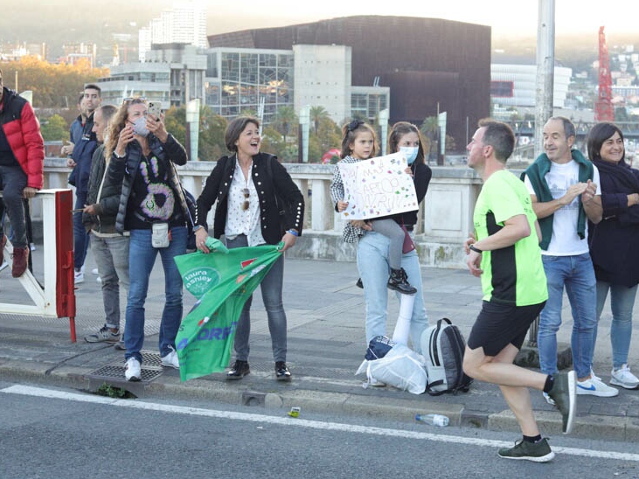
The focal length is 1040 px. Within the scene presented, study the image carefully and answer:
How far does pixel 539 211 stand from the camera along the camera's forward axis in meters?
6.32

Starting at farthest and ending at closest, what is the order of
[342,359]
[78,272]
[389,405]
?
1. [78,272]
2. [342,359]
3. [389,405]

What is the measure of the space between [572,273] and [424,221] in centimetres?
692

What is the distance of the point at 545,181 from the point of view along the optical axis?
6.42 metres

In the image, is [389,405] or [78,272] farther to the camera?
[78,272]

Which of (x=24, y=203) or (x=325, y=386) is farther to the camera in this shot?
(x=24, y=203)

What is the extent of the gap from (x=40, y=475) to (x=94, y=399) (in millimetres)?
1761

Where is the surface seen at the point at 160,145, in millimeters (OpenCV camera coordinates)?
(-1134, -670, 7477)

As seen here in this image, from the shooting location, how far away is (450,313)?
9995 mm

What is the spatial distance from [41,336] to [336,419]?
3308 mm

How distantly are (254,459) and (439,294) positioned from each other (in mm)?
5855

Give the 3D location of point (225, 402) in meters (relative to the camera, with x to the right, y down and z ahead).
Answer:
(-0.63, 1.11, 7.08)

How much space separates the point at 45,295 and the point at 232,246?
2.08 m

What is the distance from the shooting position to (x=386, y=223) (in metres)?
7.27

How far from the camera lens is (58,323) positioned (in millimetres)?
9467

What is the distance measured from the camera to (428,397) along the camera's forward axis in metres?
6.81

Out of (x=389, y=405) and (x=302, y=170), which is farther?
(x=302, y=170)

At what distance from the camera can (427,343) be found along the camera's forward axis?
22.8 feet

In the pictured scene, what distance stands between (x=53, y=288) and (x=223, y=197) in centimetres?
205

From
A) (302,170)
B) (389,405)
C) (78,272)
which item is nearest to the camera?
(389,405)

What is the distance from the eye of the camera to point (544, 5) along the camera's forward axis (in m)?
8.68

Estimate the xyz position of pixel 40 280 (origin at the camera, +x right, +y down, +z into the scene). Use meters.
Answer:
(-3.25, 0.47, 12.27)

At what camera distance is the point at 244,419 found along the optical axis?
6573 millimetres
